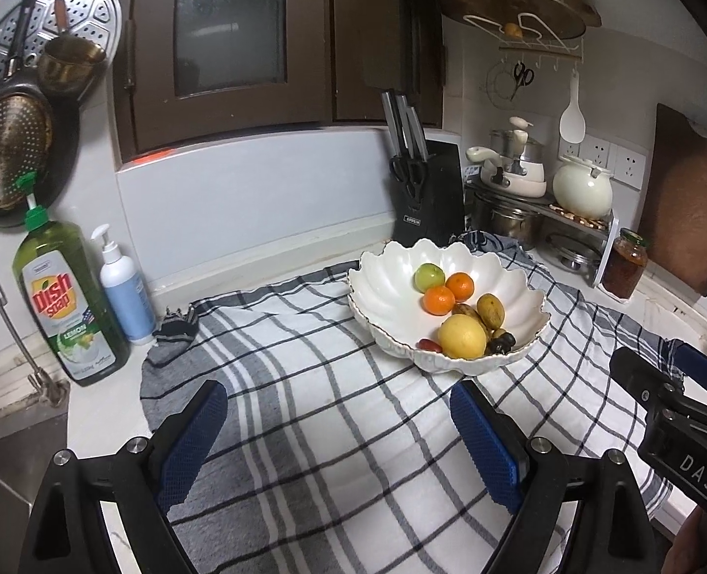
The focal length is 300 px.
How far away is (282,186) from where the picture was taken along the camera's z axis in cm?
49.3

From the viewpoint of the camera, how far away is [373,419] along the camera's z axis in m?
0.295

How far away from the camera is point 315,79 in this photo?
1.455 ft

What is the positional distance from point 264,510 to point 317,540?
0.054m

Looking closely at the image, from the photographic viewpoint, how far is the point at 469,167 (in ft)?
2.258

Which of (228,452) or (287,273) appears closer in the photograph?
(228,452)

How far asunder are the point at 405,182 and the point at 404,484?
0.511 metres

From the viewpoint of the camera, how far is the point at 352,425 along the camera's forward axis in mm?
288

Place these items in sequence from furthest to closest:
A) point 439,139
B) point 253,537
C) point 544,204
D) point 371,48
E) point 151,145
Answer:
point 439,139 → point 544,204 → point 371,48 → point 151,145 → point 253,537

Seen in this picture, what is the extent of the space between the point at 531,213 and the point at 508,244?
0.336 feet

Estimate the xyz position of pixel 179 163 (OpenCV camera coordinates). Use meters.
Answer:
(-0.254, -0.186, 0.367)

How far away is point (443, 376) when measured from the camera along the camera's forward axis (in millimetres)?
344

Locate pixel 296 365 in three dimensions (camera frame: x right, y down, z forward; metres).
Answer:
(-0.069, 0.096, 0.360)

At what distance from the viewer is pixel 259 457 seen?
24.9 cm

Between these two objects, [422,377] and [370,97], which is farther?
[370,97]

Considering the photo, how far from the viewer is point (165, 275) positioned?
1.398 ft

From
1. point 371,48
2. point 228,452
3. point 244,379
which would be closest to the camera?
point 228,452

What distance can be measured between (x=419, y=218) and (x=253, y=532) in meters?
0.575

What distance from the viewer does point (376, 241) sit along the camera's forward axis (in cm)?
66.1

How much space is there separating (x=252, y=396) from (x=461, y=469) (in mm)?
238

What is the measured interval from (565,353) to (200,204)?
1.983 feet

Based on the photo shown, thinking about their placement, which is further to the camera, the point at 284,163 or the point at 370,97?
the point at 370,97

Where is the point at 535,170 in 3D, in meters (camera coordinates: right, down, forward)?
(0.432, -0.278, 0.584)
